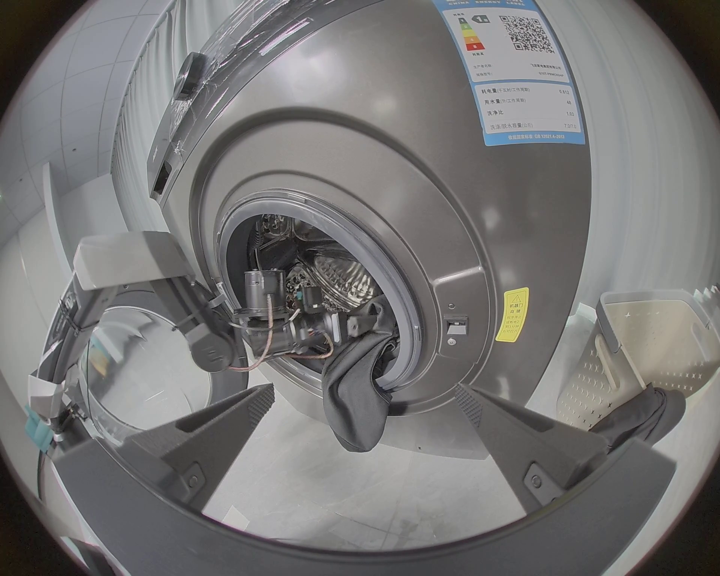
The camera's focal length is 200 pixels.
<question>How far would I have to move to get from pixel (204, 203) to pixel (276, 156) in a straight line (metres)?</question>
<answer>0.165 m</answer>
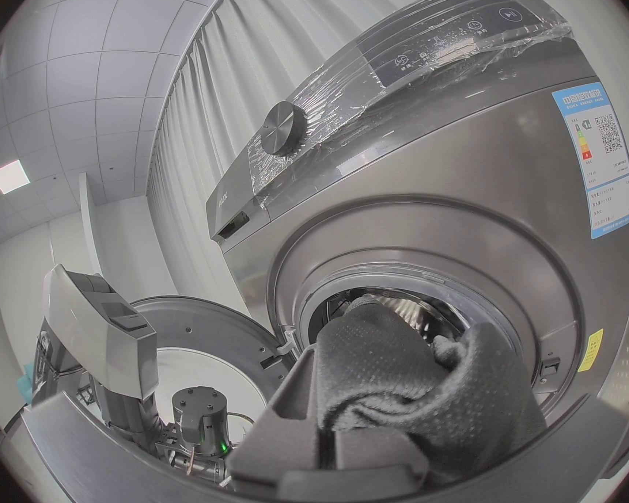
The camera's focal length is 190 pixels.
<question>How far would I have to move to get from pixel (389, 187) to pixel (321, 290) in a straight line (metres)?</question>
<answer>0.151 m</answer>
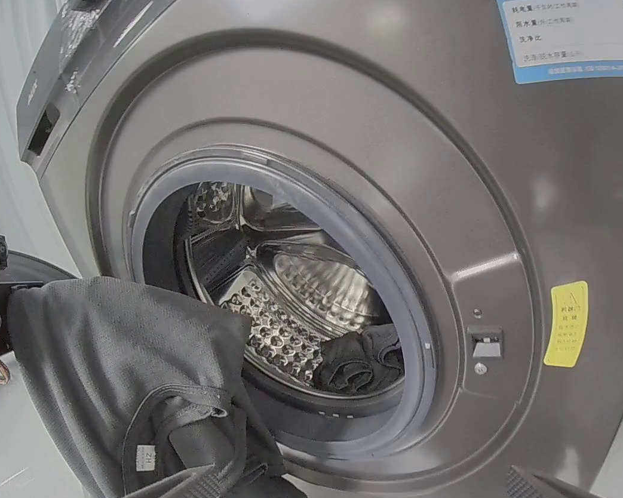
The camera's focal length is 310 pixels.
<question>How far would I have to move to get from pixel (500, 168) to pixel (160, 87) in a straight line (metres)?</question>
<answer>0.226 m</answer>
